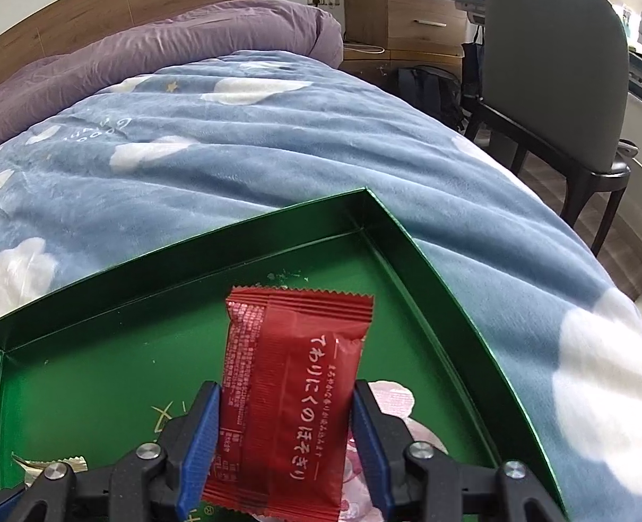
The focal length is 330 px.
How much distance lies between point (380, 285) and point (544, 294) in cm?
11.2

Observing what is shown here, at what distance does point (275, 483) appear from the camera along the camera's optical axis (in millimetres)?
95

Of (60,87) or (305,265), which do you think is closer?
(305,265)

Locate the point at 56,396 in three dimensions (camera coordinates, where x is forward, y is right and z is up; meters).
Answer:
(0.137, -0.160, -0.078)

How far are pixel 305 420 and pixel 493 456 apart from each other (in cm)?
9.4

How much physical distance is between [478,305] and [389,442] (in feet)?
0.396

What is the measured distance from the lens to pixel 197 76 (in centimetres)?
54.0

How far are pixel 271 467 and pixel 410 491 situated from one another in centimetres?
5.5

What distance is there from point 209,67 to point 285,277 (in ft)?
2.296

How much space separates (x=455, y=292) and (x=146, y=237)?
212 millimetres

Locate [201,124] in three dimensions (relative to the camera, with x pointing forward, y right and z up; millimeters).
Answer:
(369, -144, 177)

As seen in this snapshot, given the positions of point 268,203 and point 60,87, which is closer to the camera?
point 268,203

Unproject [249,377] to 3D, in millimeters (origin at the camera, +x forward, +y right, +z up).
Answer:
(108, -25, -41)

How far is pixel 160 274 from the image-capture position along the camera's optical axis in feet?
0.591

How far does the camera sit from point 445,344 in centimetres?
15.2

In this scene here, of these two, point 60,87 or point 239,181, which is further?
point 60,87

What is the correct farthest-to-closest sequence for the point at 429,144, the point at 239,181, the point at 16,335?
the point at 429,144 > the point at 239,181 > the point at 16,335

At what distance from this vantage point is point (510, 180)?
0.285 metres

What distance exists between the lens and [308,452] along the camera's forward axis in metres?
0.099

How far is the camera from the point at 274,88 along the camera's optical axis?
1.477 ft

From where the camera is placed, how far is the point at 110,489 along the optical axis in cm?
4.9

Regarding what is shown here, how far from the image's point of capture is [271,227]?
19.3 centimetres

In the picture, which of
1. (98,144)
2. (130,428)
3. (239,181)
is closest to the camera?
(130,428)
